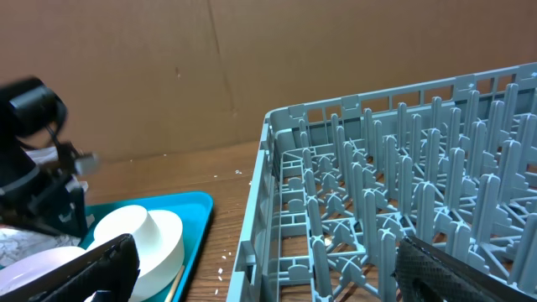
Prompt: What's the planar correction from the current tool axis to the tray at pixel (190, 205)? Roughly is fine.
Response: Shift 13 cm left and 20 cm down.

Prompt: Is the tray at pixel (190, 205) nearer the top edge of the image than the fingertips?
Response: Yes.

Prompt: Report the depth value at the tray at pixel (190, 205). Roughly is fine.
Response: About 46 cm.

